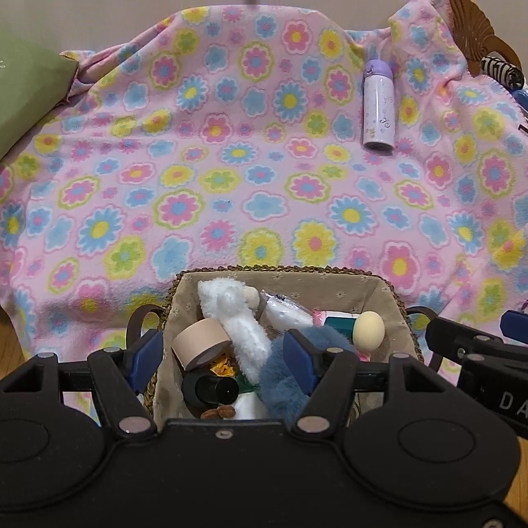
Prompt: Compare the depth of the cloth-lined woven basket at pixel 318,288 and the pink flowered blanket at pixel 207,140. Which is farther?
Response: The pink flowered blanket

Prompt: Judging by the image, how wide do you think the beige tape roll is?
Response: 46 mm

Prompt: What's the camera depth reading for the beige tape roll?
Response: 243 mm

